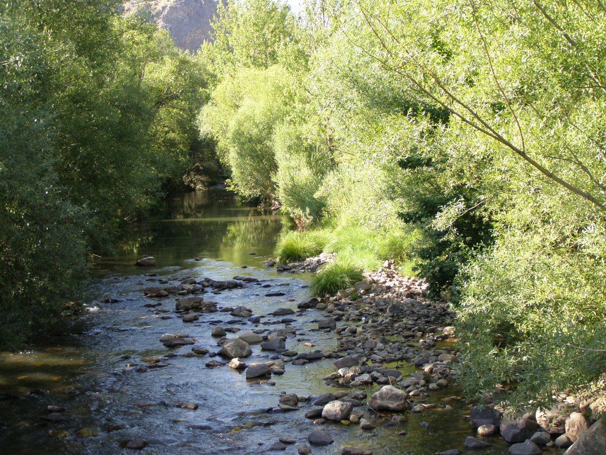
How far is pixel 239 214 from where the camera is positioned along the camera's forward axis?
41812 mm

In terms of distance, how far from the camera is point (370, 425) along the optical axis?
8.15 meters

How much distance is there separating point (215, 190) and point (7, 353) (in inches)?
2218

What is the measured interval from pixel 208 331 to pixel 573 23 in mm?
10099

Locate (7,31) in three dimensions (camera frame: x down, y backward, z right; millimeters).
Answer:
(-3910, -11195, -5892)

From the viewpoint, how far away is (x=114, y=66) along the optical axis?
71.4 ft

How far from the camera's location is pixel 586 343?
21.4ft

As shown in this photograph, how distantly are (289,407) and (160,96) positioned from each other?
30375 mm

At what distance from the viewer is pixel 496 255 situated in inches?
331

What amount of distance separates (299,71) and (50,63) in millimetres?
18409

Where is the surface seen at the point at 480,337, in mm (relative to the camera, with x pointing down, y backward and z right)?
(1567, -8016, 2529)

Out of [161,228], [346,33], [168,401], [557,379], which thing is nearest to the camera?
[557,379]

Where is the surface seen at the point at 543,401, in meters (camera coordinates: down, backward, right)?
(2.12, -6.86, 2.94)

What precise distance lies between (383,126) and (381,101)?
1375 millimetres

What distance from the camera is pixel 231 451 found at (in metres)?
7.68

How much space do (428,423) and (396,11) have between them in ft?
33.9

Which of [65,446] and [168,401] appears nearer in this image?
[65,446]

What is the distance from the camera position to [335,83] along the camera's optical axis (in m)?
17.3

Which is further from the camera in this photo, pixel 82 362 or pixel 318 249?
pixel 318 249

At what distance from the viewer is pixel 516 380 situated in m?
8.63

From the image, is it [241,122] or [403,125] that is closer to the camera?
[403,125]

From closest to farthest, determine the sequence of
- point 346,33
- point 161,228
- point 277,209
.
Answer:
1. point 346,33
2. point 161,228
3. point 277,209

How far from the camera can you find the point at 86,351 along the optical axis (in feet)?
40.2
